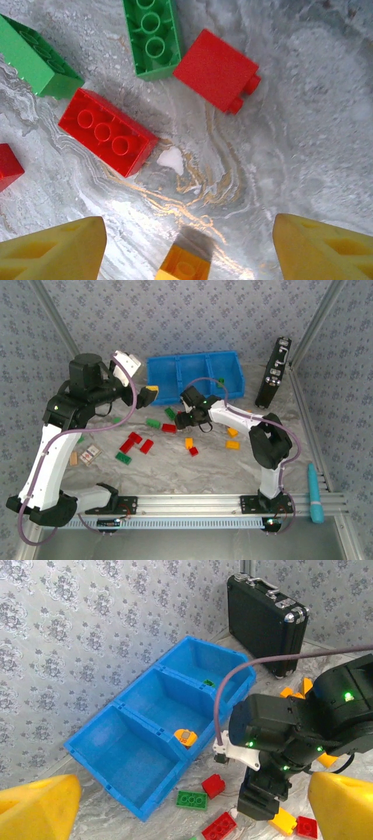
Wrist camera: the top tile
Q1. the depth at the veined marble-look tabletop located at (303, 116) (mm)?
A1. 148 millimetres

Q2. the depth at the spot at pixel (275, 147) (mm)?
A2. 152 millimetres

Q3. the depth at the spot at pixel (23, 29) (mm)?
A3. 172 millimetres

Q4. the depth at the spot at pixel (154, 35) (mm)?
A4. 147 millimetres

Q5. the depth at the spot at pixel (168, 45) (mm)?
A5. 153 millimetres

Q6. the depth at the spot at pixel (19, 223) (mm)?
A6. 201 millimetres

